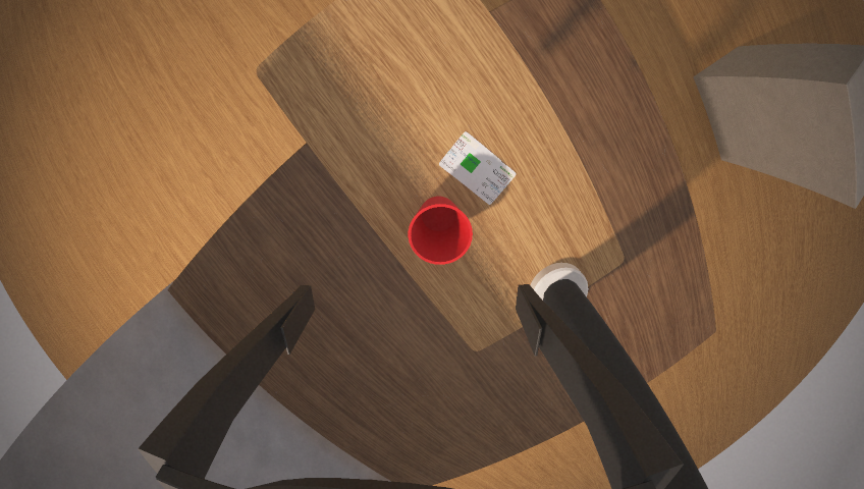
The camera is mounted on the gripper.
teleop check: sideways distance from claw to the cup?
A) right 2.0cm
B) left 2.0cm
A
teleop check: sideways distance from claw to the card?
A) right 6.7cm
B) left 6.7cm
A
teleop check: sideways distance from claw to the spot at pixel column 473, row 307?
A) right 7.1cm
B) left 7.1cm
A
